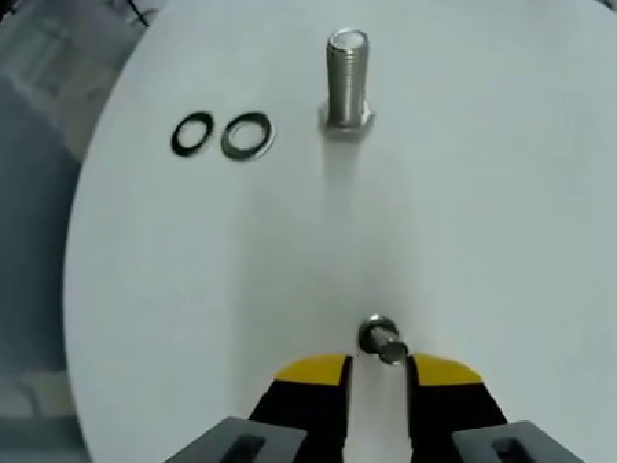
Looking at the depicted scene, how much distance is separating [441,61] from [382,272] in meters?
0.162

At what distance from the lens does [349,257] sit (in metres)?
0.146

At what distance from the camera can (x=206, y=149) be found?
17.4cm

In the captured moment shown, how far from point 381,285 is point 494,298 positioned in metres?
0.063

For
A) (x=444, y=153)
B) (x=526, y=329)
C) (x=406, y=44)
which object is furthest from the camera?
(x=406, y=44)

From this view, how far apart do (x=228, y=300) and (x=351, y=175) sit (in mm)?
95

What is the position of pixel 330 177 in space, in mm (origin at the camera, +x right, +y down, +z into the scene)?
(12, -29, 158)

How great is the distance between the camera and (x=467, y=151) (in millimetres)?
152

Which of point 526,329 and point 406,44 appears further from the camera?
point 406,44

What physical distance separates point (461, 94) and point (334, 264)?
14.3 centimetres

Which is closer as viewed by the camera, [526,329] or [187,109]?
[526,329]

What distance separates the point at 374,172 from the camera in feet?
0.510

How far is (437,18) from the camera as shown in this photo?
0.188 m

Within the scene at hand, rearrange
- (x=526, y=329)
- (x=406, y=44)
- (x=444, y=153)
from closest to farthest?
(x=526, y=329)
(x=444, y=153)
(x=406, y=44)

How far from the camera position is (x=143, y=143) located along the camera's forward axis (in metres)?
0.186

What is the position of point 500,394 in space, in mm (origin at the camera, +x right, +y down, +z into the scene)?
(100, 92, 115)

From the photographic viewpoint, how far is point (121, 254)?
0.165 metres

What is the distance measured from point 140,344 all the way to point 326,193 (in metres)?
0.146

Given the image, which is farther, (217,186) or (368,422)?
(217,186)

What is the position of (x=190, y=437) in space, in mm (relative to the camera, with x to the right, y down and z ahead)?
(-78, 120, 132)

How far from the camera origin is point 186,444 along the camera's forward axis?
0.429ft

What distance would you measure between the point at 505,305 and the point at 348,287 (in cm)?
8.7

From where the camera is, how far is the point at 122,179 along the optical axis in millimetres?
180
